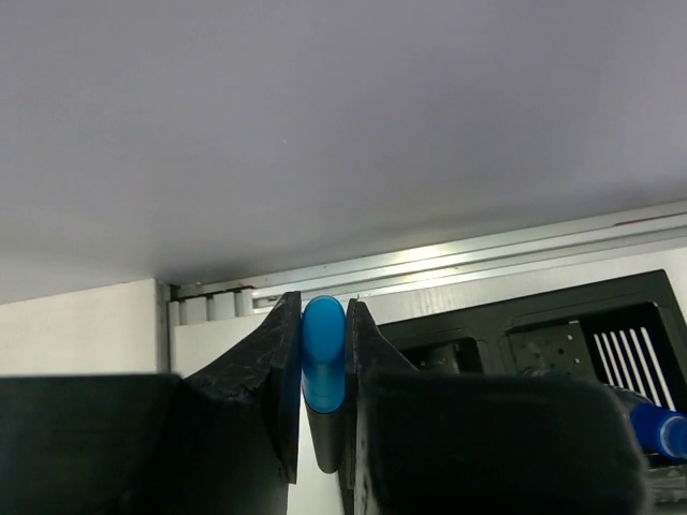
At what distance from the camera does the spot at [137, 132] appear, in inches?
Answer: 7.2 inches.
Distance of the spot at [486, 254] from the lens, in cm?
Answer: 38.9 centimetres.
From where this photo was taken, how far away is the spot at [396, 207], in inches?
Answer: 12.1 inches.
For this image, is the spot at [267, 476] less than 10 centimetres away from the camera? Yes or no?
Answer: Yes.
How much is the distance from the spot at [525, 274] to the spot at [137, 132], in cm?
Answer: 30.5 centimetres.
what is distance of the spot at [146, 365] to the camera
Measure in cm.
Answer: 38.2 centimetres.
